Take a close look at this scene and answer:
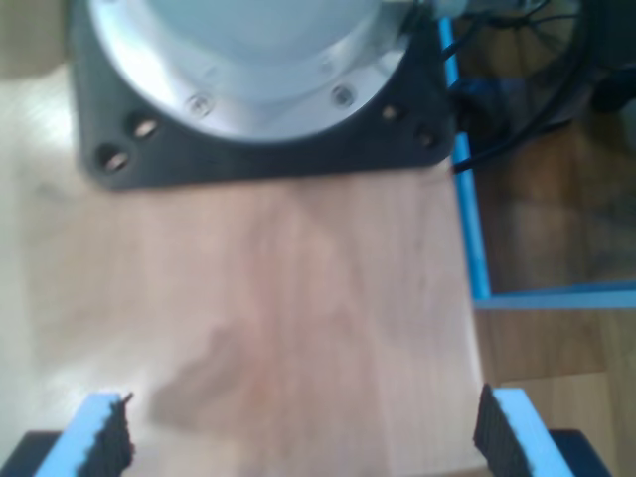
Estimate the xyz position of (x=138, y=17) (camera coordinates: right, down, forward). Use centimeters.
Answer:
(-6.7, -8.4, 22.7)

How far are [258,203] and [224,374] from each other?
68 mm

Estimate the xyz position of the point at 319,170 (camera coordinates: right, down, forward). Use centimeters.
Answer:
(0.0, -2.9, 24.1)

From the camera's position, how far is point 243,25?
0.155m

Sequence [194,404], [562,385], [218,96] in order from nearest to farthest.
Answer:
1. [218,96]
2. [194,404]
3. [562,385]

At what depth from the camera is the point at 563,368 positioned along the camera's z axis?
3.554 feet

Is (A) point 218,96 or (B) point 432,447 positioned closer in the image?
(A) point 218,96

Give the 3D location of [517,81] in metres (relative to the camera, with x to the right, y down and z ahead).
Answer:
(0.380, -0.309, 1.173)

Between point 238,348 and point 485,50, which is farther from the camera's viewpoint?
point 485,50

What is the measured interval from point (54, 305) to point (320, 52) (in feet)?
0.453

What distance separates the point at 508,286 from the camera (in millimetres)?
1094

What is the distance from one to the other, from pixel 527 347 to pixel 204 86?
0.994m

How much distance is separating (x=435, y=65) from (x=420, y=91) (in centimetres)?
1.2

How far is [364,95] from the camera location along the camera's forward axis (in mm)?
228

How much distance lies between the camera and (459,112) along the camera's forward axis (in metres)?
0.248

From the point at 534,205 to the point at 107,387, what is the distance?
1.008 meters

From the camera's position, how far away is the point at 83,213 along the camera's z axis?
232mm

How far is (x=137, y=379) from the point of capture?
0.230 m

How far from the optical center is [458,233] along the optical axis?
0.249 m

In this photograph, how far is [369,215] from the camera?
24.6 centimetres

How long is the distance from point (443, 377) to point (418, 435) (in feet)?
0.082

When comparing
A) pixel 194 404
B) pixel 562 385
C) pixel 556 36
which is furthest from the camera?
pixel 556 36

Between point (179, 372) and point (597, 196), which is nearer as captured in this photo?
point (179, 372)
